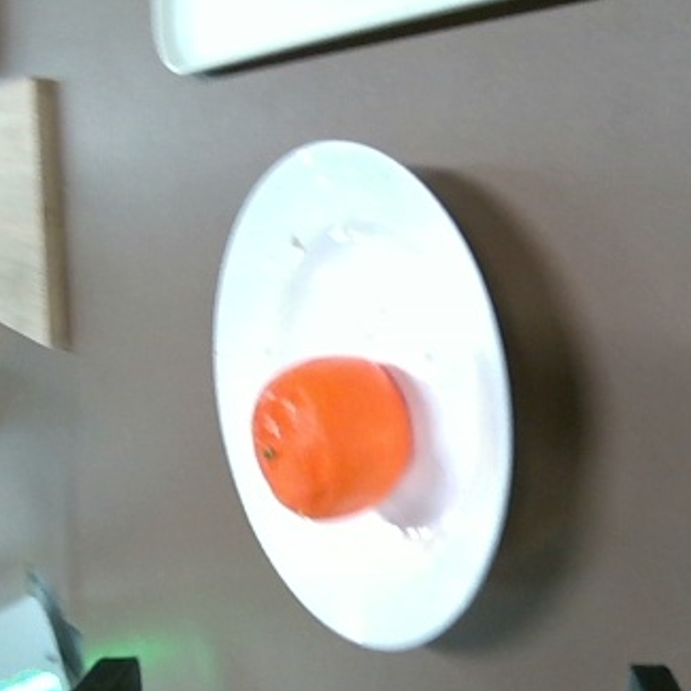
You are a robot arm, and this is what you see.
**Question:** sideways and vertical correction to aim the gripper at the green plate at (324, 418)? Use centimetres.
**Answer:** This photo doesn't show any green plate.

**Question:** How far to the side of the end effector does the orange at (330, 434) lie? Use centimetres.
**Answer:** left: 4 cm

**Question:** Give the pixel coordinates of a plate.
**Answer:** (398, 251)

